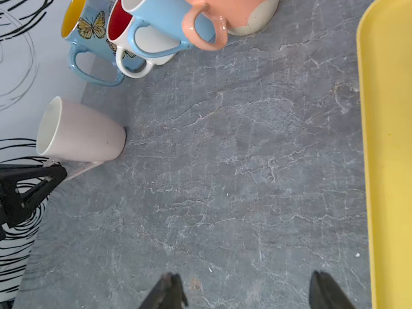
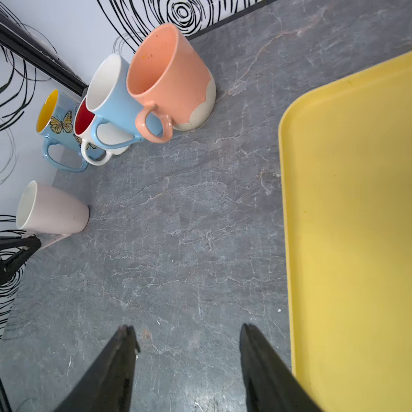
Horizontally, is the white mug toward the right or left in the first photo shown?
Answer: left
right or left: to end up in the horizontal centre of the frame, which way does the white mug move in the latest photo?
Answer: right
